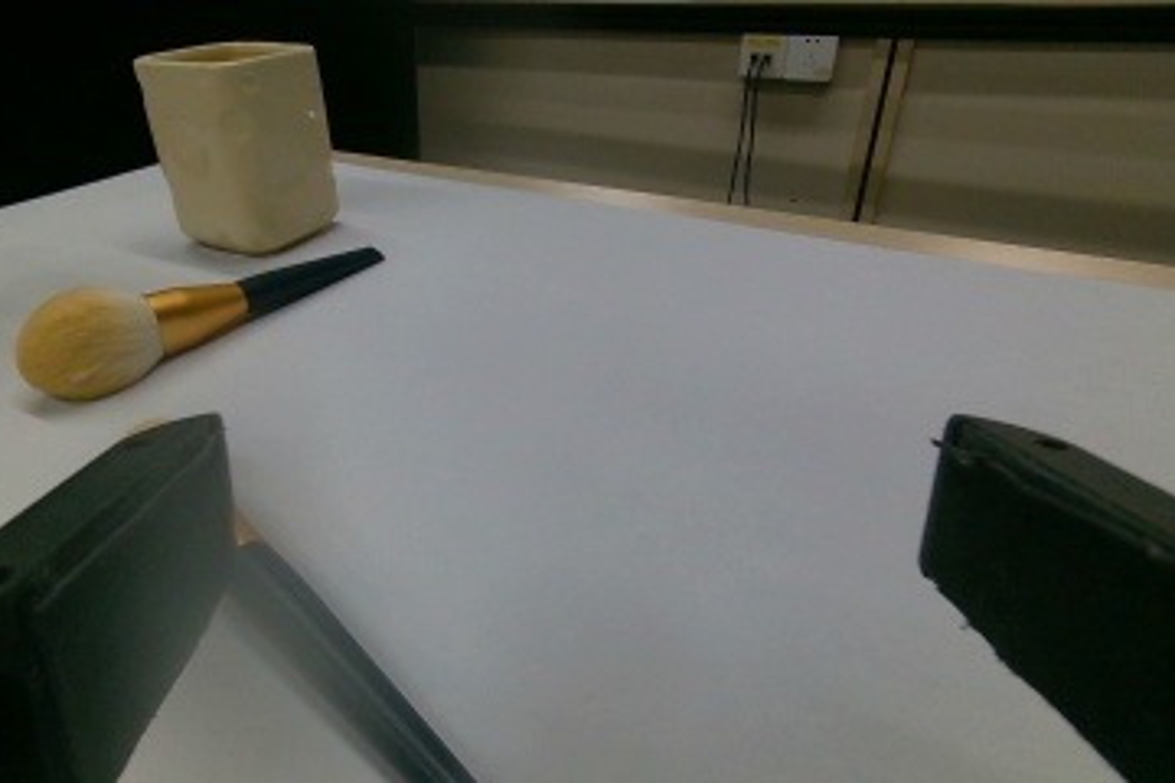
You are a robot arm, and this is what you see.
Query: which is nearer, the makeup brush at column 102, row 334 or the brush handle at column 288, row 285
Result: makeup brush
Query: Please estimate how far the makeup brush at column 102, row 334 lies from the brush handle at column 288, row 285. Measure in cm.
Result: 10.1
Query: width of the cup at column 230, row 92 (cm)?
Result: 9.7
